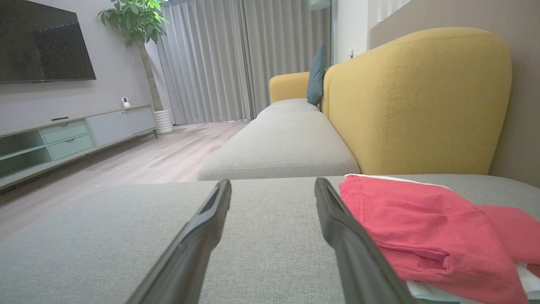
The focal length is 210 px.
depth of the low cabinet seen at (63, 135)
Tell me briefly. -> In this image, the depth of the low cabinet seen at (63, 135) is roughly 1834 millimeters.
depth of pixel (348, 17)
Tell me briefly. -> In this image, the depth of pixel (348, 17) is roughly 2117 millimeters.
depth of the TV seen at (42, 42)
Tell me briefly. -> In this image, the depth of the TV seen at (42, 42) is roughly 1841 millimeters.
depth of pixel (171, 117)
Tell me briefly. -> In this image, the depth of pixel (171, 117) is roughly 4051 millimeters.
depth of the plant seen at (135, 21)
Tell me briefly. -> In this image, the depth of the plant seen at (135, 21) is roughly 2722 millimeters.
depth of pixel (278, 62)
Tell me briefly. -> In this image, the depth of pixel (278, 62) is roughly 3475 millimeters.
